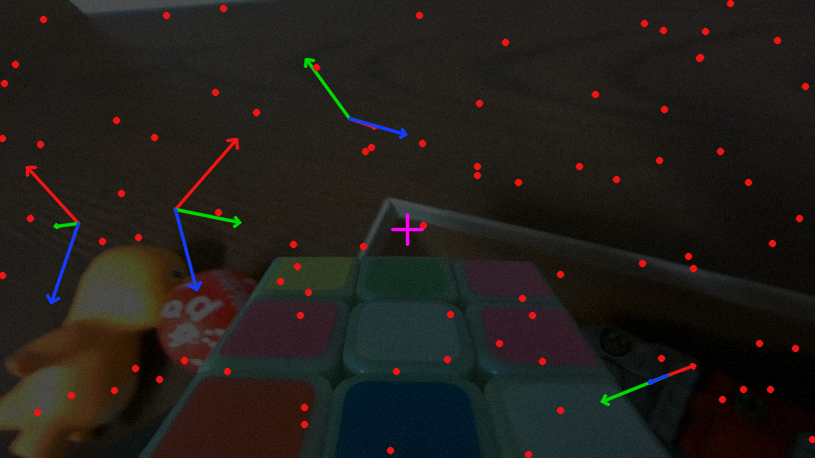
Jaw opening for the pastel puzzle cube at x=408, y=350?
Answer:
About 2.3 cm.
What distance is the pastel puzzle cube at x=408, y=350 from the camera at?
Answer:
About 7.3 cm.
